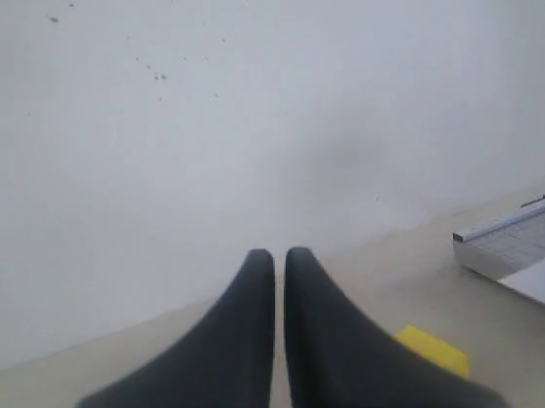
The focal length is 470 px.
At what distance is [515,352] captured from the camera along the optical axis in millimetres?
465

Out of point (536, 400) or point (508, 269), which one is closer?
point (536, 400)

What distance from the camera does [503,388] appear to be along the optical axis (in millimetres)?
429

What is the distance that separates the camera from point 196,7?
59.2 centimetres

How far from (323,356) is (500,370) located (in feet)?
1.471

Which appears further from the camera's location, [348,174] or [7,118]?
[348,174]

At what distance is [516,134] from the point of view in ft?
2.584

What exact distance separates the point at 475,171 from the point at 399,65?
0.759 feet

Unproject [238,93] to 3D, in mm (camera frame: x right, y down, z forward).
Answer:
(-47, -152, 638)

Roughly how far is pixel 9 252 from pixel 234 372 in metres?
0.639

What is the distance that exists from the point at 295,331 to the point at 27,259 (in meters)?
0.631

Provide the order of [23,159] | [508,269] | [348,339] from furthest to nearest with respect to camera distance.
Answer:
1. [23,159]
2. [508,269]
3. [348,339]

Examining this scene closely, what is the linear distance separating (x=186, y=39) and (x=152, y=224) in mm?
253

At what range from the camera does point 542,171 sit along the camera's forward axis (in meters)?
0.826

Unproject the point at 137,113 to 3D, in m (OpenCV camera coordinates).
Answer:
(-0.176, -0.117, 0.609)

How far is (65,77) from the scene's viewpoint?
1.881 feet

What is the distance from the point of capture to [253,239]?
704 millimetres

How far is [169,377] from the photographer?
0.062 m

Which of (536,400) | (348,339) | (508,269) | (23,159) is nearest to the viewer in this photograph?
(348,339)

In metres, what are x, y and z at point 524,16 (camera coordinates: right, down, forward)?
(0.396, -0.295, 0.728)

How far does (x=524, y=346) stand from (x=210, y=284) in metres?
0.409

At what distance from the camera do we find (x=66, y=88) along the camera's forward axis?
0.577 metres
